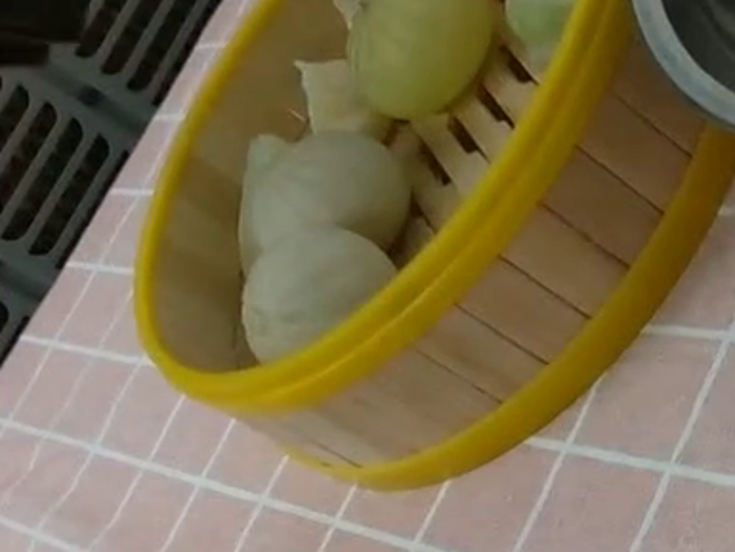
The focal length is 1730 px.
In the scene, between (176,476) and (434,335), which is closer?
(434,335)

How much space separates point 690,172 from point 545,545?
0.365ft

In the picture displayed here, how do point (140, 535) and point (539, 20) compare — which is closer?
point (539, 20)

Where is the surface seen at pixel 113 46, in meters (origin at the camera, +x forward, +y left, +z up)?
(1.030, 0.138, 0.127)

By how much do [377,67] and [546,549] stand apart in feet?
0.605

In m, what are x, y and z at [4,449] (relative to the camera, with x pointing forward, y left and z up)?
(0.816, 0.157, -0.078)

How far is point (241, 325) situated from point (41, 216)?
1.459ft

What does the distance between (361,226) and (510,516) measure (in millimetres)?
123

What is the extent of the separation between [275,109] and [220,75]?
0.022 meters

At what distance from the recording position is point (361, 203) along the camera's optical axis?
57.3 cm

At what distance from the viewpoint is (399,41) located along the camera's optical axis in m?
0.570

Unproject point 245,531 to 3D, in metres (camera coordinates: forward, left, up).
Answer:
(0.607, 0.041, -0.087)

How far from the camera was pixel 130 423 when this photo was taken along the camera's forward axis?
0.728 meters

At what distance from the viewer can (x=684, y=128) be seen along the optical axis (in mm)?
476

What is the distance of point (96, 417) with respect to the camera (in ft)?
2.488

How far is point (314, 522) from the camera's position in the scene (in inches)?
22.61

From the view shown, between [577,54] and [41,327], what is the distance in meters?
0.458

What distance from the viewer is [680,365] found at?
18.22 inches

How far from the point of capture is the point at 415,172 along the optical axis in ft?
1.925

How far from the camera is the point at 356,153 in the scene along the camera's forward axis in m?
0.583
